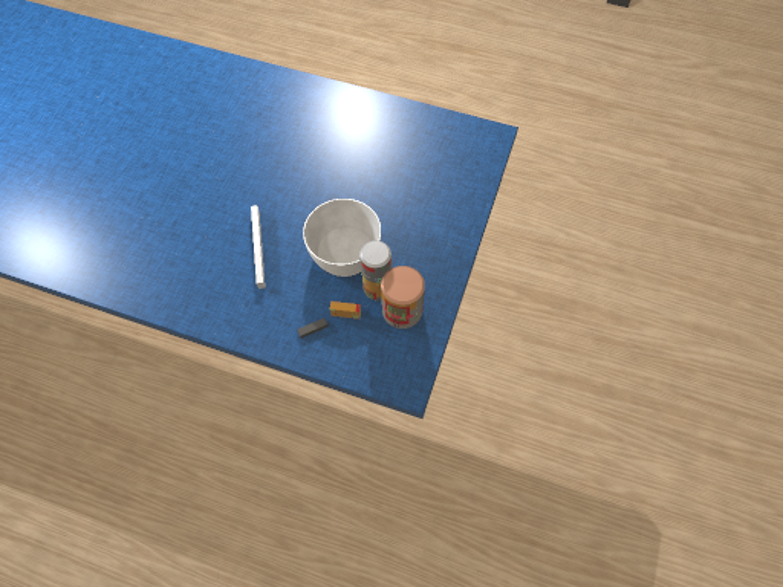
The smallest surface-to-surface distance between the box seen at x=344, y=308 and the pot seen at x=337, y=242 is 2.1 inches.
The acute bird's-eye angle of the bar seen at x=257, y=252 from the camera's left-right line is 81 deg.
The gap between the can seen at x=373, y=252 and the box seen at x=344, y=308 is 1.2 inches.
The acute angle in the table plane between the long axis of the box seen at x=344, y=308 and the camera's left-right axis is 7 deg.
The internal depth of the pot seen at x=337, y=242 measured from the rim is 2.9 inches.
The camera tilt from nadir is 26 deg.
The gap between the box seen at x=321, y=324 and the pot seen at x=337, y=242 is 3.3 inches.
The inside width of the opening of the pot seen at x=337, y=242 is 5.4 inches.
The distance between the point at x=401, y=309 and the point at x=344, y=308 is 4.7 inches.
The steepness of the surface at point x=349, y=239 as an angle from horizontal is 0 deg.
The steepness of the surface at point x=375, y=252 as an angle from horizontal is 0 deg.
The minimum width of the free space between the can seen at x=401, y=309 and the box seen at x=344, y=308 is 1.5 inches.
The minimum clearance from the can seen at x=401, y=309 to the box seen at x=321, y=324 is 4.0 inches.
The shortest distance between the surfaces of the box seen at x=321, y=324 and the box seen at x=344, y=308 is 0.5 inches.
